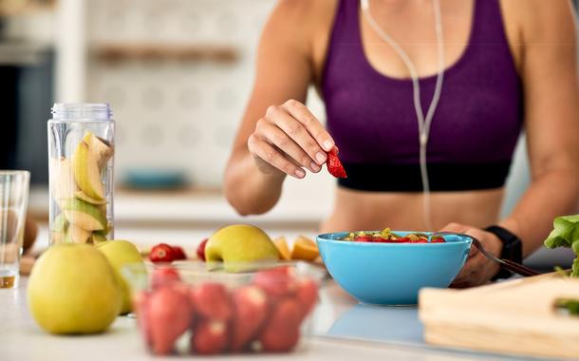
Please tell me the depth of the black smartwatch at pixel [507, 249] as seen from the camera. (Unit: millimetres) 1651 mm or so.
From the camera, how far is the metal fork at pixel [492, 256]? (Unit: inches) The depth is 59.7 in.
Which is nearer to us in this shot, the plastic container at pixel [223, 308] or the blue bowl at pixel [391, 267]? The plastic container is closer.
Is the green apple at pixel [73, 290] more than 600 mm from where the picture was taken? Yes.
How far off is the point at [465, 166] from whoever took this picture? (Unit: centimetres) It's about 213.1 cm away.
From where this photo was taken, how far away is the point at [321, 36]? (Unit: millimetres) That's 2161 mm.
